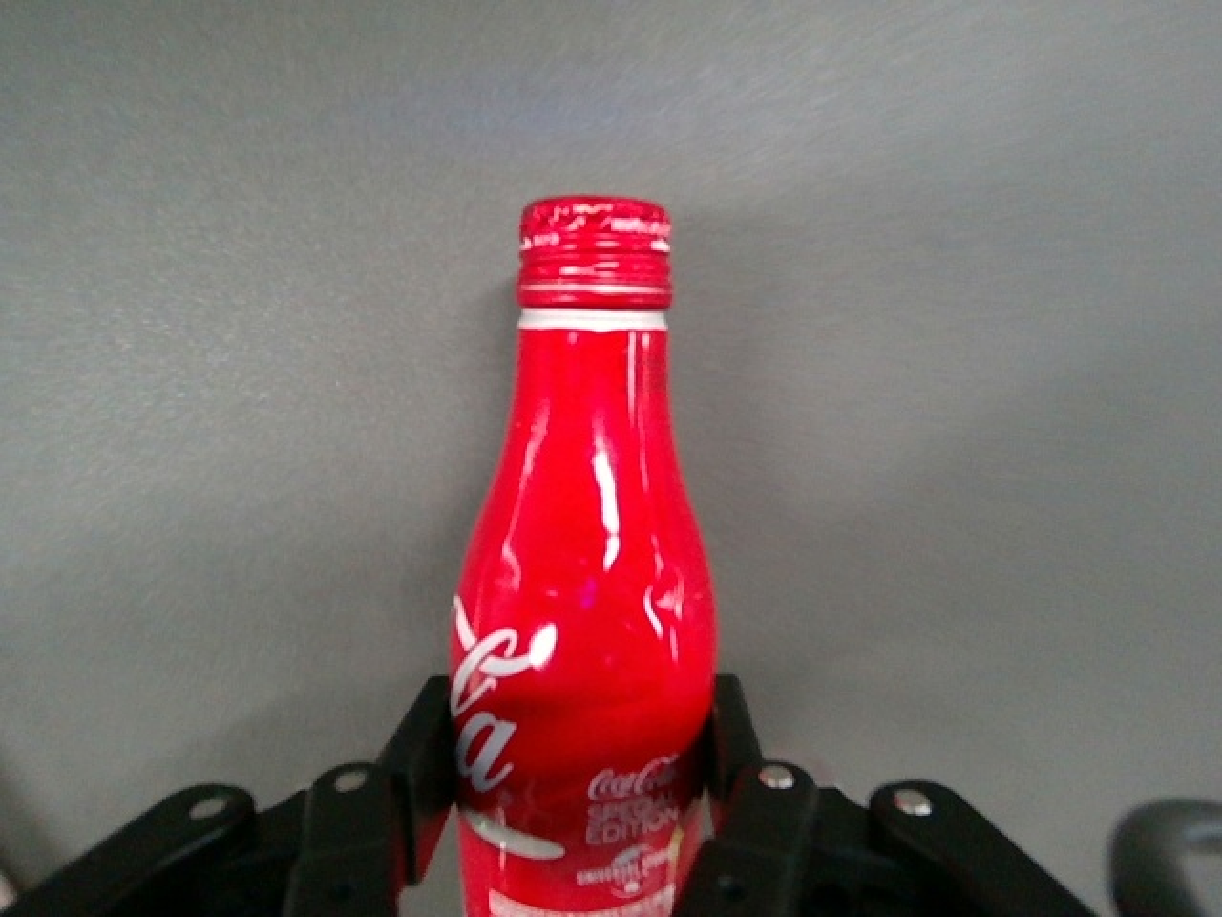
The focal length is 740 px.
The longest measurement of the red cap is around 0.026 metres.
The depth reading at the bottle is 0.123 metres.
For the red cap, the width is 0.018 metres.
